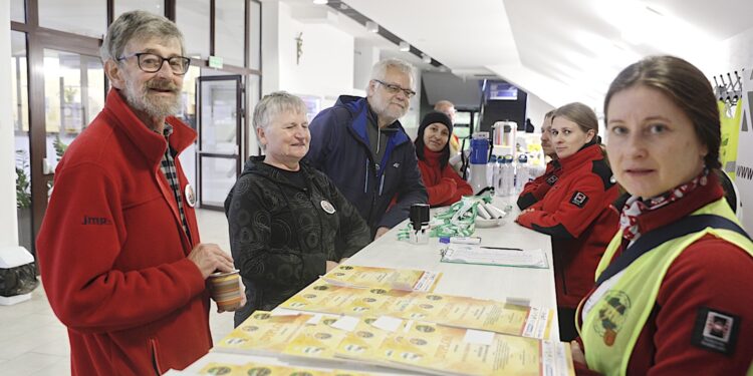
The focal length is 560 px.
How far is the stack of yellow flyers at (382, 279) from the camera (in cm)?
170.5
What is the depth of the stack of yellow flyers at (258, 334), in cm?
120.6
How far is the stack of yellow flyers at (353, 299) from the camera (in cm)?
147.5
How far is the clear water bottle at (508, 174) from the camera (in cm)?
445.3
